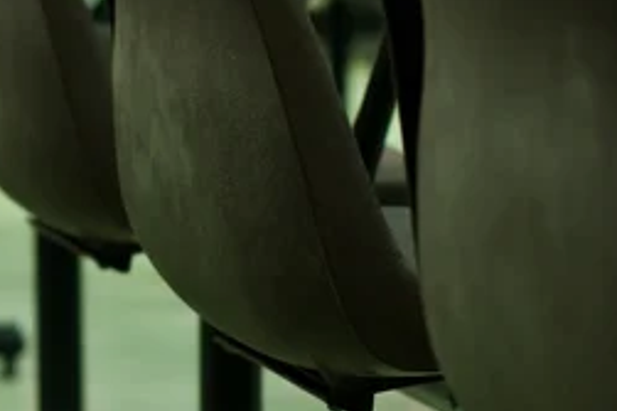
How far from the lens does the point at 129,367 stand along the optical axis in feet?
20.2

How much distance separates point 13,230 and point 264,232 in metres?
5.81

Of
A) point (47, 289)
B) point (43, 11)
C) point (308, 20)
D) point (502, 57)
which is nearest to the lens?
point (502, 57)

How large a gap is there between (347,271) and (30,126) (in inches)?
36.9

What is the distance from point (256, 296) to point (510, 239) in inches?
25.0

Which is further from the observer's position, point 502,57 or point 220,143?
point 220,143

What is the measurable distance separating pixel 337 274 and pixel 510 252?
1.88 feet

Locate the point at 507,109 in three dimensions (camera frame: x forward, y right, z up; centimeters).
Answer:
(194, 10, 5)

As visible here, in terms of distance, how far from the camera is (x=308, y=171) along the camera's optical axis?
2486 millimetres

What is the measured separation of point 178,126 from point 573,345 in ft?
2.77

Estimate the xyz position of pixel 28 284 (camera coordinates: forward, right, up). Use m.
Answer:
(7.30, -0.54, -0.15)

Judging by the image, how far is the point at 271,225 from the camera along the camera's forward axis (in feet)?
8.21

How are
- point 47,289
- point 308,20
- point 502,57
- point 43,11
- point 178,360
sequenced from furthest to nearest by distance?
1. point 178,360
2. point 47,289
3. point 43,11
4. point 308,20
5. point 502,57

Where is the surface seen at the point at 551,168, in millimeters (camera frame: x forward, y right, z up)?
(1876, 120, 18)

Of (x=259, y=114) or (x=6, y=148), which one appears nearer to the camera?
(x=259, y=114)

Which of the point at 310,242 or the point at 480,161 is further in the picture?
the point at 310,242

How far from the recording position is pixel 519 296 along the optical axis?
6.24ft

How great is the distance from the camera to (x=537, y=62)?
1.90 m

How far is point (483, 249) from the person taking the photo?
6.39ft

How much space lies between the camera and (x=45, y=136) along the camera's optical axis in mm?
3342

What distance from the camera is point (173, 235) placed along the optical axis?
2680mm

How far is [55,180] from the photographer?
3333 mm

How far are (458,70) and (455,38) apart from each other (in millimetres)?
18
